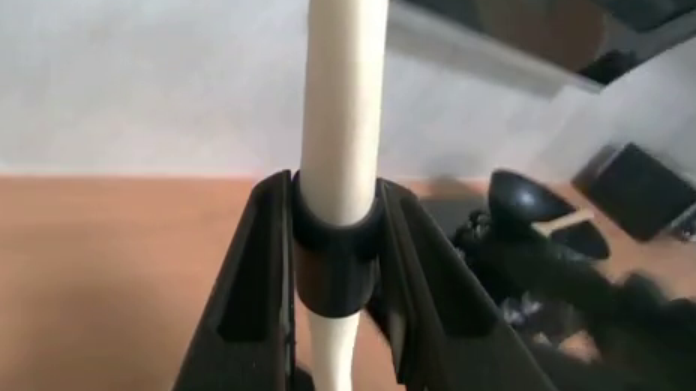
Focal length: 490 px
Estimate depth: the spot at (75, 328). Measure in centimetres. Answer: 49.6 centimetres.
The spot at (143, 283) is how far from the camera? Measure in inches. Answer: 23.2 inches.
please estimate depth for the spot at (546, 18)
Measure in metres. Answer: 0.833 metres.
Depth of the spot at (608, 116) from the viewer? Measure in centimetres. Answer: 145.0 centimetres.
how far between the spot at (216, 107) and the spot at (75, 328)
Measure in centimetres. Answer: 41.3 centimetres.
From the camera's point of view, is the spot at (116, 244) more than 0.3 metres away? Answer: Yep.
